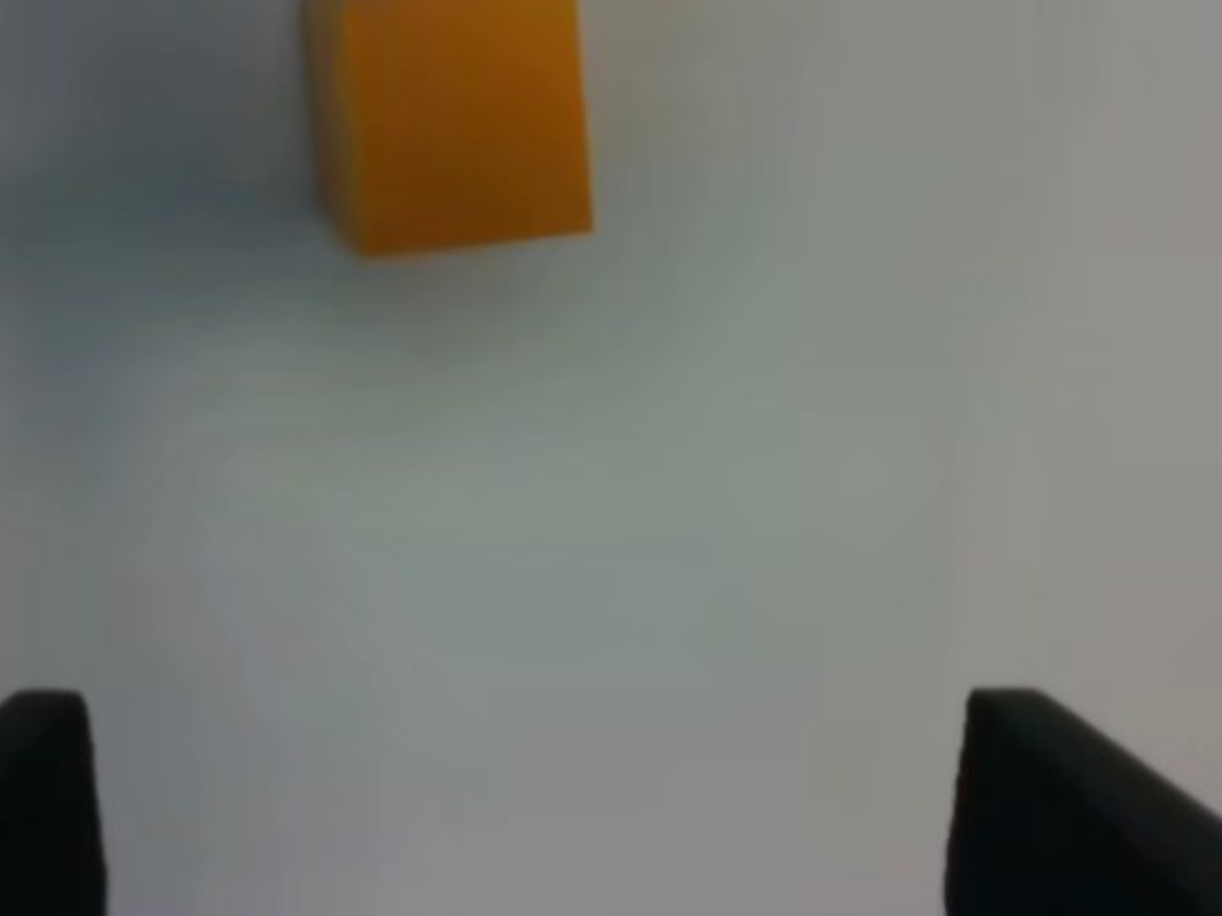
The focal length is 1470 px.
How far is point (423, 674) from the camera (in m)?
0.286
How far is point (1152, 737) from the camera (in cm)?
32.3
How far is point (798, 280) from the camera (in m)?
0.287
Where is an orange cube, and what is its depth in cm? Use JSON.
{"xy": [448, 103], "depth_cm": 23.3}
